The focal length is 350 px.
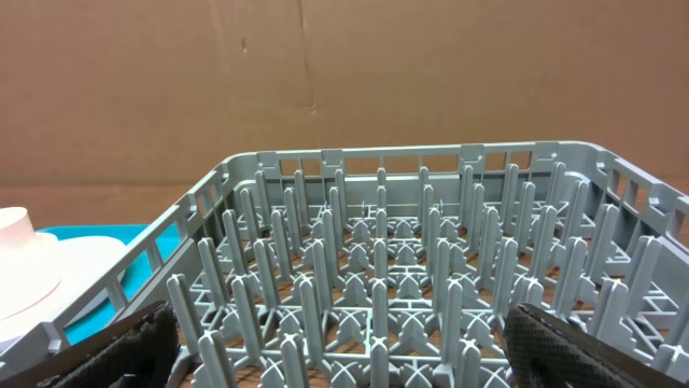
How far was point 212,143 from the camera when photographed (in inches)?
25.20

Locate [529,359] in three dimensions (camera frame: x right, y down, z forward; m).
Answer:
(0.046, 0.041, 0.084)

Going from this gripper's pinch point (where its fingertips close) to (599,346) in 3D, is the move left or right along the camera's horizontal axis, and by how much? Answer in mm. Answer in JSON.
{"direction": "right", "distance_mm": 50}

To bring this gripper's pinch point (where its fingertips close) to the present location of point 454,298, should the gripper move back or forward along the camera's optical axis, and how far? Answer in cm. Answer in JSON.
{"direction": "forward", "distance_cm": 14.0}

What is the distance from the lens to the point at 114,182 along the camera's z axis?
0.711 meters

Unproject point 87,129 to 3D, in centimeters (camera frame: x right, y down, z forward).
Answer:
(-49.1, -12.1, 66.9)

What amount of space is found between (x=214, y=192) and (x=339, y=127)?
9.55 inches

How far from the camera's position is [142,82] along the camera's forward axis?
2.006 ft

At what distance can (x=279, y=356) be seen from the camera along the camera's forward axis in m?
0.285

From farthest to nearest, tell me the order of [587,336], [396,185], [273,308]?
[396,185] > [273,308] > [587,336]

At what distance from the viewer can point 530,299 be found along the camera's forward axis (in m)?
0.264

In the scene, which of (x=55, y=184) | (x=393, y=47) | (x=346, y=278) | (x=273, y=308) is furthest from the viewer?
(x=55, y=184)

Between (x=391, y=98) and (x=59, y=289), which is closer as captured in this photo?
(x=59, y=289)

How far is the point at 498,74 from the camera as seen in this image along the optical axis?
52.7 cm

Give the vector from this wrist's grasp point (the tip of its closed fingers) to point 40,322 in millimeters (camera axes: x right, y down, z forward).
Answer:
(-189, 47, 123)

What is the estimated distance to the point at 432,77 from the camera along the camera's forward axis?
54.1cm

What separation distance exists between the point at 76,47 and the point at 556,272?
2.635 feet

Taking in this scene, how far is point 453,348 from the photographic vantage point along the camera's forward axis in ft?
0.841

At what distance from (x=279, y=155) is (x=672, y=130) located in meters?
0.597

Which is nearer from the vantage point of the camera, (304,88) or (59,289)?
(59,289)

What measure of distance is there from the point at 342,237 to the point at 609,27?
18.66 inches

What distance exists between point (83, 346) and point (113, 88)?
70.0 cm

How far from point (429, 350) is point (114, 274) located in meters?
0.257

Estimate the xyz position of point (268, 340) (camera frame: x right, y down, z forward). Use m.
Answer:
(-0.064, 0.130, 0.308)

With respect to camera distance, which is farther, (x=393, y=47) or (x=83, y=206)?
(x=83, y=206)

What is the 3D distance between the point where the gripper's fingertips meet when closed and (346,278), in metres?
0.290

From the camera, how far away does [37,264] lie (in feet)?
1.271
